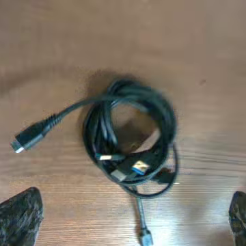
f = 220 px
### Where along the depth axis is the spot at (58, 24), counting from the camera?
27.2 cm.

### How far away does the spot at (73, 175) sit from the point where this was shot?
27.3 cm.

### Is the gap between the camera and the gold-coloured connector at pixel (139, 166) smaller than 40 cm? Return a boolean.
True

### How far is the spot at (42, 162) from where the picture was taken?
26.6 cm.

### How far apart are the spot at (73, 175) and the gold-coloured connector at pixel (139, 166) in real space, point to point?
8.0 cm.

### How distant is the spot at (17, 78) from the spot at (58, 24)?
8.0 cm.

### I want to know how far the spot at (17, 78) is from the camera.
26.2 cm.

